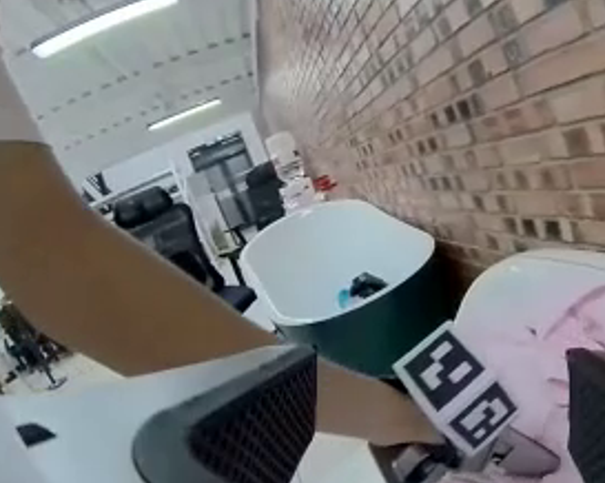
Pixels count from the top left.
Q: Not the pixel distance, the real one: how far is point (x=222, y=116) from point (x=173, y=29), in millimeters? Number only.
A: 2461
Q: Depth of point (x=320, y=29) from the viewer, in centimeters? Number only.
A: 138.6
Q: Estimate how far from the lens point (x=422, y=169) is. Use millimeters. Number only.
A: 1022
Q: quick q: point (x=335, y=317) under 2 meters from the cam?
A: yes
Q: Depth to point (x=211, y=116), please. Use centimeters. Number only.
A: 610.4
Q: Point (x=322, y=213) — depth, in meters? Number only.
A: 2.059
